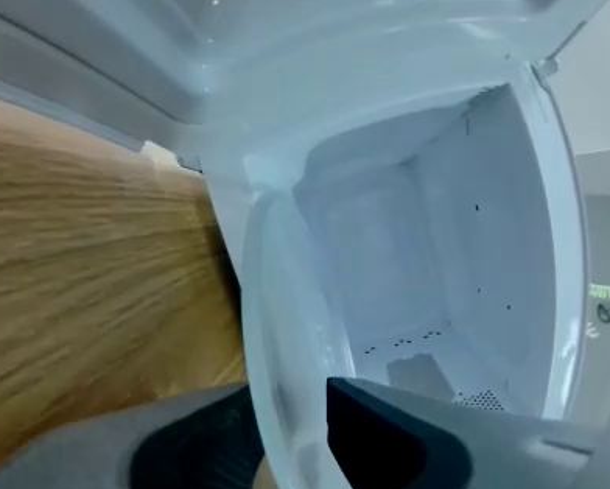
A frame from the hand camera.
In the actual world, the spot at pixel (111, 363) is how far from the spot at pixel (509, 341) in millimetres? Roughly is fine. Tell me briefly.
It comes to 315 millimetres.
Need depth of the spot at pixel (509, 341) from the camera. Answer in millimetres. Roughly is fine. Tell me briefly.
Maybe 187 millimetres.
What depth does the camera see the spot at pixel (111, 363) at in millimetres? Roughly is fine. Tell me briefly.
I'd say 62 millimetres.
From this vantage point, how far off is the spot at pixel (371, 285) in millimetres? Roughly is fine. Tell me briefly.
Roughly 382 millimetres from the viewpoint.
So how far is the spot at pixel (357, 399) from the spot at pixel (148, 111) in millimetres? Roughly is fine. Tell me briefly.
About 134 millimetres apart.
Along the viewing direction, how far away is the spot at pixel (470, 223) in millimetres? Roughly is fine. Tell me briefly.
Close to 238 millimetres.
From where this photo was taken, how far away is the spot at pixel (357, 399) in millimetres? Roughly is fine. Tell me briefly.
It's about 69 millimetres away.
How far are the spot at pixel (383, 151) and the spot at pixel (470, 223) from each other in millimetres? Roughly is fine. Tell me briefly.
roughly 135 millimetres
